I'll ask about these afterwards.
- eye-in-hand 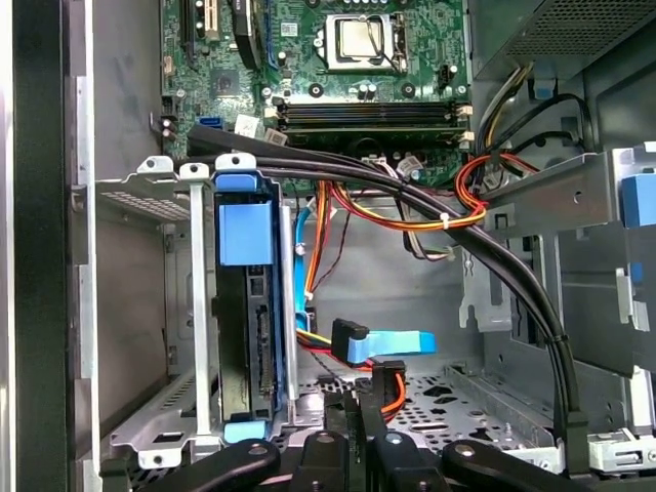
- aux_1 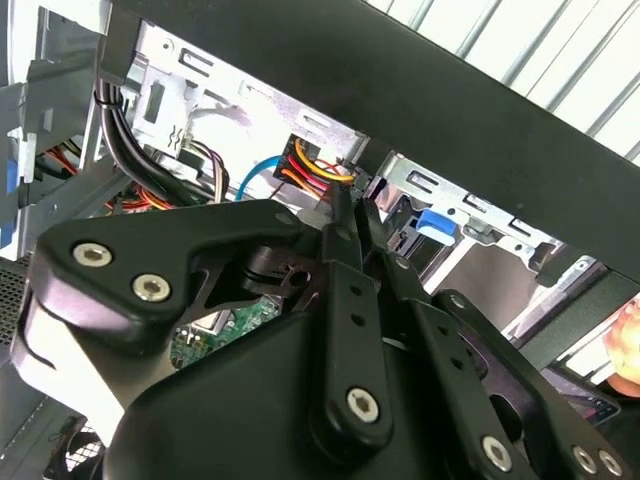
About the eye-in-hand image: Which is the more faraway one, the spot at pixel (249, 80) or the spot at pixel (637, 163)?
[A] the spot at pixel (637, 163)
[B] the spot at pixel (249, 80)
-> [B]
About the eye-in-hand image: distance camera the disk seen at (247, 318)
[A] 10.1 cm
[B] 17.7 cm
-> [B]
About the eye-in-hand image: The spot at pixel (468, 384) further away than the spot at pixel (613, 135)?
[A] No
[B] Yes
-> [A]
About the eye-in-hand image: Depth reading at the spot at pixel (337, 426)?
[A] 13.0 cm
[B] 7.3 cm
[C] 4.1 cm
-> [A]
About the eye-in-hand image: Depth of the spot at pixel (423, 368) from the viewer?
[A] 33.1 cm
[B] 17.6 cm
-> [A]
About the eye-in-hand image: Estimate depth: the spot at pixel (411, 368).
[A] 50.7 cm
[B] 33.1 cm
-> [B]
